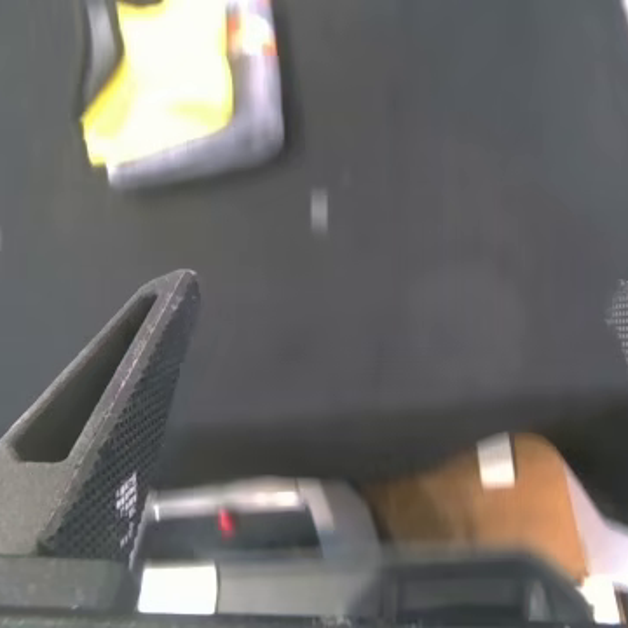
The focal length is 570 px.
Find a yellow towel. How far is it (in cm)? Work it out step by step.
Pixel: (161, 98)
Opposite edges: (107, 83), (231, 79)
Span in the image = sqrt((231 - 107)^2 + (83 - 79)^2) = 124 px
Actual span ≈ 9.7 cm
Depth = focal length * actual span / span in the image = 570 * 9.7 / 124 = 44.6 cm
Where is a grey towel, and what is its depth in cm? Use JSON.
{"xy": [222, 152], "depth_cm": 49.1}
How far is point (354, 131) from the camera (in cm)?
50.8
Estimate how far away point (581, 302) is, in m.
0.418
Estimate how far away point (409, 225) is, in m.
0.463
